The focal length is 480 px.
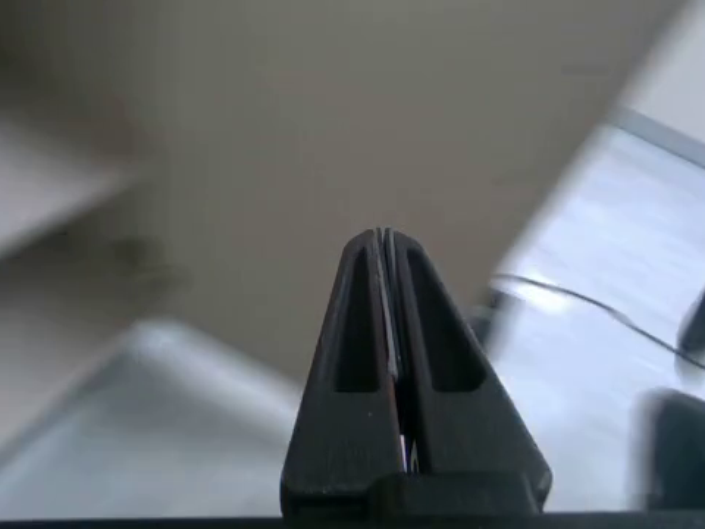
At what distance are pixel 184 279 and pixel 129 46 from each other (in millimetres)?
291

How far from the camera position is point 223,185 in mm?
513

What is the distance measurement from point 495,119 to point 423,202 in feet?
0.329

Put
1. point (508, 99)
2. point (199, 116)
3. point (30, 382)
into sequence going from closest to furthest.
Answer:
point (508, 99), point (199, 116), point (30, 382)

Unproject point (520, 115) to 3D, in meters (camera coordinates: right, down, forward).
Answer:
(0.129, -0.114, 0.366)

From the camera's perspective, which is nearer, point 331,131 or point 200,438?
point 331,131

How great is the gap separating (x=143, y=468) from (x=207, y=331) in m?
0.227

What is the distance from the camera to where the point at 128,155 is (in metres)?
0.540

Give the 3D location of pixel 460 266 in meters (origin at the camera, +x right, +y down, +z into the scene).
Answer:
(0.107, 0.002, 0.472)

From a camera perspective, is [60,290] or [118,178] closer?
[118,178]

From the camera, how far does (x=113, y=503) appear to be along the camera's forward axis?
65.1 centimetres

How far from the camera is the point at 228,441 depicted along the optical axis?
0.761m

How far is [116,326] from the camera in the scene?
695mm

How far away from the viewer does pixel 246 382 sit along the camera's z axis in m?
0.836

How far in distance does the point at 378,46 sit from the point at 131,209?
1.263ft

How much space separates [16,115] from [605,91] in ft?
1.944

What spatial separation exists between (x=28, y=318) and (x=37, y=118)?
285 millimetres

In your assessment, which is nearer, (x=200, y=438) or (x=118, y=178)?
(x=118, y=178)

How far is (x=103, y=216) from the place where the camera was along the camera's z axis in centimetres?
63.5

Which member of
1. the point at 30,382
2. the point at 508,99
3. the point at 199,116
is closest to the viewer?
the point at 508,99

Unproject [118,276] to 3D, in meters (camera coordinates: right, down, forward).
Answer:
(-0.350, 0.018, 0.709)

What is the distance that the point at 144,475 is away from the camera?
692 mm

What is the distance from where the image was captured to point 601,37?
12.44 inches
